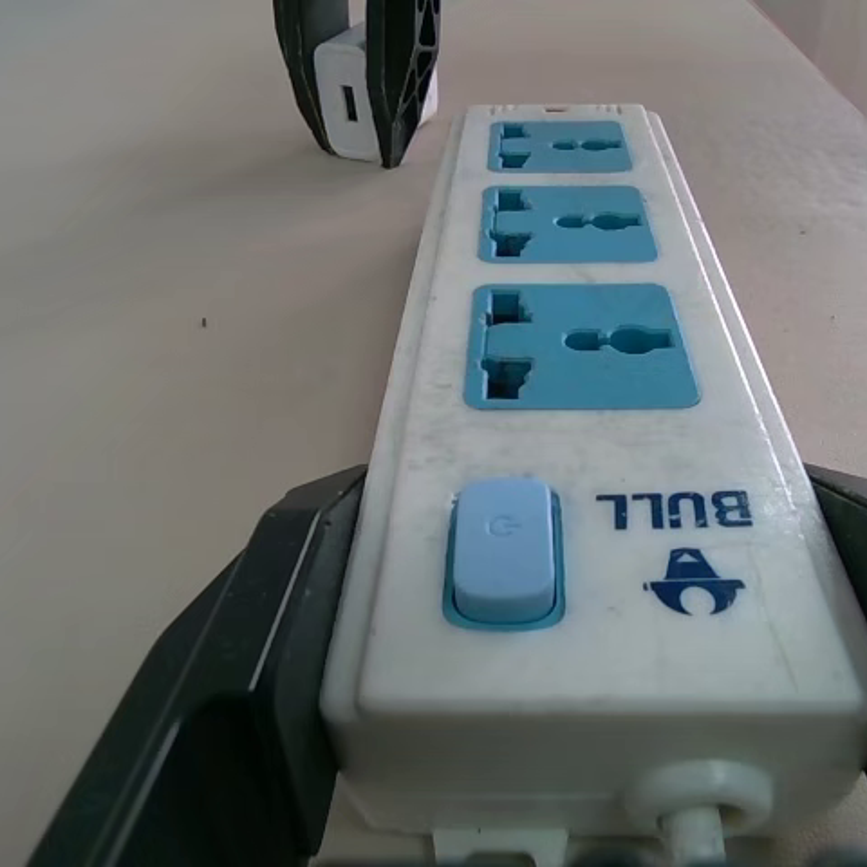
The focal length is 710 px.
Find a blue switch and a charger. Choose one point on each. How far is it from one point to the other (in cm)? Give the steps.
Blue switch: at (501, 548), depth ≈ 7.5 cm
Charger: at (347, 114), depth ≈ 23.8 cm
Offset in the image plane ≈ 13.2 cm
Depth offset = 23.8 − 7.5 = 16.3 cm
Straight-line distance = √(offset in the image plane² + depth offset²) = √(13.2² + 16.3²) = 21.0 cm
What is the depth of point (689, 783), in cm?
6.9
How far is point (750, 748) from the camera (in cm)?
6.8
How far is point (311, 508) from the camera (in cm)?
7.9
